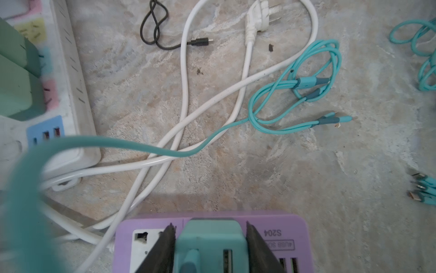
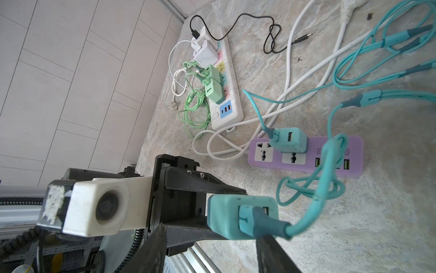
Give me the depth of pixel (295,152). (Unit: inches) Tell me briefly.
Roughly 9.6 inches from the viewpoint.
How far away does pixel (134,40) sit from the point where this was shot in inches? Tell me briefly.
It's 26.6 inches away.
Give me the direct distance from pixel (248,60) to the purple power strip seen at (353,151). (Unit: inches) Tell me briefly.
It comes to 12.0 inches.
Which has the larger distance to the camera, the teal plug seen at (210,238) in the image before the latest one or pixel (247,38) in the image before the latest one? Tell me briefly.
Pixel (247,38) in the image before the latest one is farther.
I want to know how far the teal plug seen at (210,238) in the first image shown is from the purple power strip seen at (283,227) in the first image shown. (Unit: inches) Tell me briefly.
Estimated: 3.1 inches.
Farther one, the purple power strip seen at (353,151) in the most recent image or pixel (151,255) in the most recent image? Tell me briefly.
The purple power strip seen at (353,151) in the most recent image is further.
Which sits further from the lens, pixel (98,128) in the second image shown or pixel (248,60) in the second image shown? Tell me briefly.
That would be pixel (98,128) in the second image shown.
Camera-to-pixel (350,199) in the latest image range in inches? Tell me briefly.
Around 8.3 inches.
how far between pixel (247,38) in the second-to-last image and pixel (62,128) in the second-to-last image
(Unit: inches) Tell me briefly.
I'd say 8.8 inches.
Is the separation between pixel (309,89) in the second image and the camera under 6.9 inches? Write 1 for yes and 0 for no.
0
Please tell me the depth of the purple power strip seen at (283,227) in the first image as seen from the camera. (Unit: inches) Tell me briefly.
5.0 inches or so.
